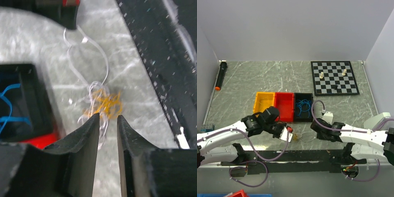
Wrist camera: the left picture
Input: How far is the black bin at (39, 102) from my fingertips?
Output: 151 millimetres.
